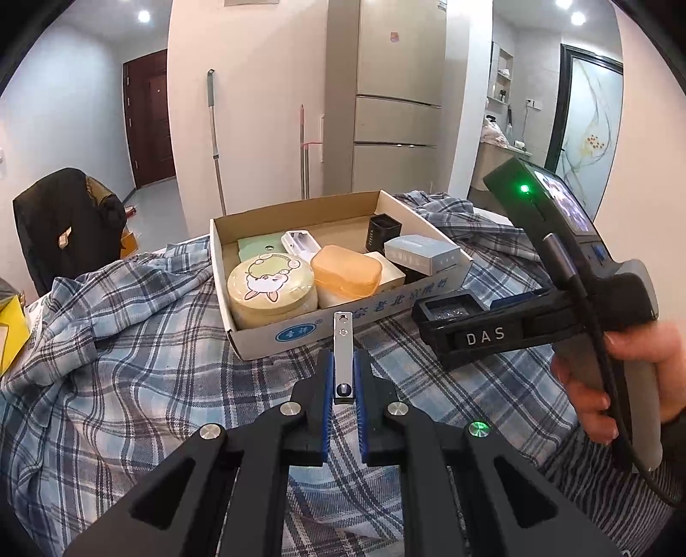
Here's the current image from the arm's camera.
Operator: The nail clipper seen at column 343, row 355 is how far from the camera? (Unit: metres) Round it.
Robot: 0.12 m
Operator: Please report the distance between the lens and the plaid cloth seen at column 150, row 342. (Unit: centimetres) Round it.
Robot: 20 cm
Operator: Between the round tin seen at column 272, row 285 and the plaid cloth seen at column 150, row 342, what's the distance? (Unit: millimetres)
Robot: 140 mm
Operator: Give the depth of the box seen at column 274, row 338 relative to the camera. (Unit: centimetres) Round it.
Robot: 18 cm
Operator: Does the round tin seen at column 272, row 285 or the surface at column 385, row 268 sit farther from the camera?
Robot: The surface at column 385, row 268
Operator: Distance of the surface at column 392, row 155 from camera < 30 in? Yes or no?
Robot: No
